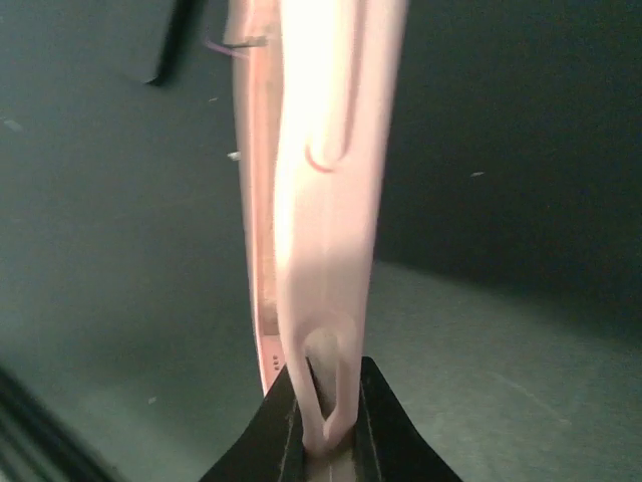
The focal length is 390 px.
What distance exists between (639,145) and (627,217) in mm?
23

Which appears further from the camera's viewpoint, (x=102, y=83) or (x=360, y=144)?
(x=102, y=83)

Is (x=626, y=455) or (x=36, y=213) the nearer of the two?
(x=626, y=455)

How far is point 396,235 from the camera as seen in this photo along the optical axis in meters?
0.163

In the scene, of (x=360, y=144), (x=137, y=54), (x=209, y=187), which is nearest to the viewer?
(x=360, y=144)

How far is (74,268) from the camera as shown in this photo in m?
0.292

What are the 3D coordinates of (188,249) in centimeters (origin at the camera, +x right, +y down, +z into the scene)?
(-7.5, 0.4, 22.7)

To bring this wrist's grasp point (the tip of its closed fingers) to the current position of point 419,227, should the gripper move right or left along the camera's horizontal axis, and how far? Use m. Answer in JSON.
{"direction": "right", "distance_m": 0.038}

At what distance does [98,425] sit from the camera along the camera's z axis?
0.914 feet

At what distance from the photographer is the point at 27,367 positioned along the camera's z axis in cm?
33.4

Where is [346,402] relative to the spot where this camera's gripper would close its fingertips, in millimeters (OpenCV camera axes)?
(3, -4, -23)

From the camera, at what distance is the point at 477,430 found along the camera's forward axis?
147mm

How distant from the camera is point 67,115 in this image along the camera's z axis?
0.968ft

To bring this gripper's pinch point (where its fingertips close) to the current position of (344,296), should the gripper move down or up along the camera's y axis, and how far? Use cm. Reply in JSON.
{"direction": "up", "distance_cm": 2.4}

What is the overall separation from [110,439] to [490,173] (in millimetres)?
292

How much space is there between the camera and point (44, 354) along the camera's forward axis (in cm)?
31.7

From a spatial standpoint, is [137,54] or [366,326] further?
[137,54]

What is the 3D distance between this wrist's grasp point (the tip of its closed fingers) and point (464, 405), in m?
0.081

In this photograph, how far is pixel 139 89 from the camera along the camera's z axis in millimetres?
249

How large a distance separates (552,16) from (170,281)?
0.222 metres

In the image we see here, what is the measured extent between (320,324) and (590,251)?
108 millimetres

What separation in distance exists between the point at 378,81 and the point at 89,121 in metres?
0.287

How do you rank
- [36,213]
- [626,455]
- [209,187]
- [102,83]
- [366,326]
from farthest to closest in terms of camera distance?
[36,213]
[102,83]
[209,187]
[366,326]
[626,455]

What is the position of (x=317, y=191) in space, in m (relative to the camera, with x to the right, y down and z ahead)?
(0.000, -0.008, 0.062)

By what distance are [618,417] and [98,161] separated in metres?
0.313

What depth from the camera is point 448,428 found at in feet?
0.499

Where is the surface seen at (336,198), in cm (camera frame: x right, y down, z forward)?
(0.3, -0.7, 6.3)
